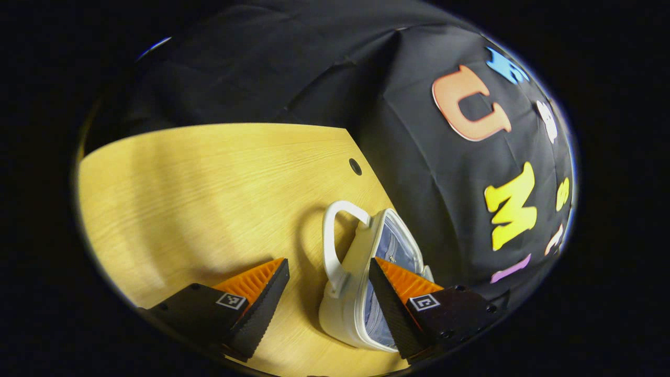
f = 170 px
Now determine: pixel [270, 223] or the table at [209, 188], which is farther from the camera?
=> Pixel [270, 223] sits farther back.
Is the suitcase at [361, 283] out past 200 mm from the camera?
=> no
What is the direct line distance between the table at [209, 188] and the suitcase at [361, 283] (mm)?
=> They're about 159 mm apart.
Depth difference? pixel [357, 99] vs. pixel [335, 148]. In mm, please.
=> Estimated 99 mm.
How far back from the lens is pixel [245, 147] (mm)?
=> That's 160 mm.
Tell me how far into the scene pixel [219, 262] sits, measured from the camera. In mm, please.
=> It's roughly 91 mm from the lens.
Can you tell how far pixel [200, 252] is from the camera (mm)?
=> That's 82 mm.
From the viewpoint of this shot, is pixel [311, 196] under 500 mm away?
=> yes
